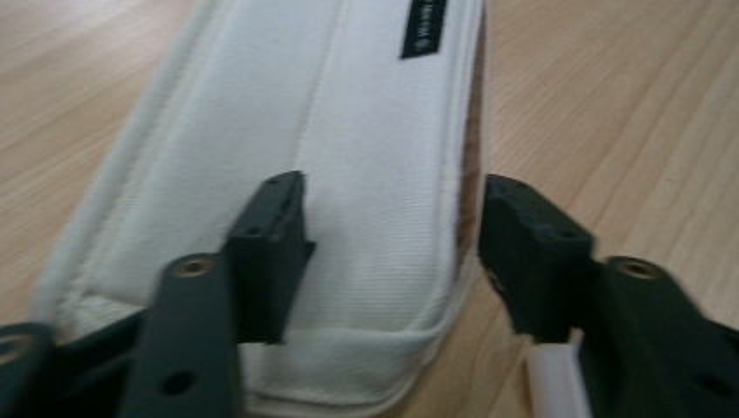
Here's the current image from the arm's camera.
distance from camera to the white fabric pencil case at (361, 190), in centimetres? Roughly 11.9 cm
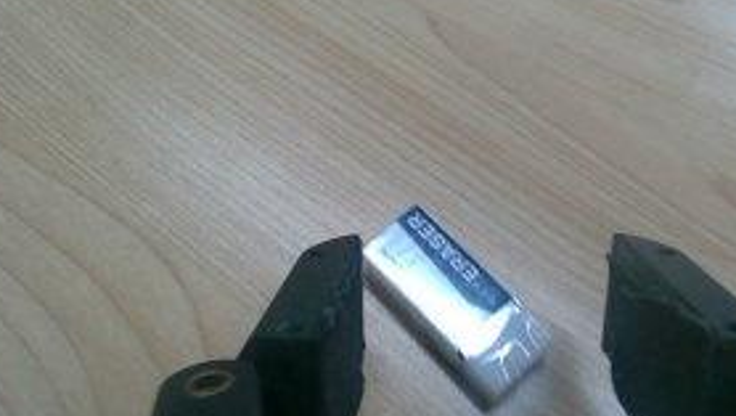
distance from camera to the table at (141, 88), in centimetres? Roughly 16.8 cm
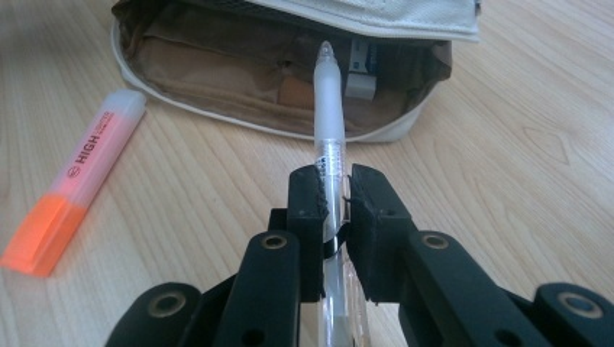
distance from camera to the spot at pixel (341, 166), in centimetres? Roughly 9.6 cm
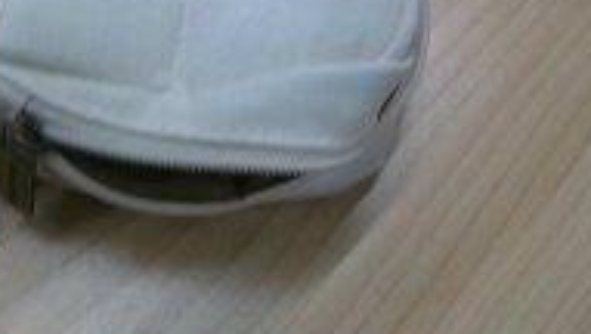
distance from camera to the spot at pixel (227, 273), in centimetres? Roughly 16.2 cm
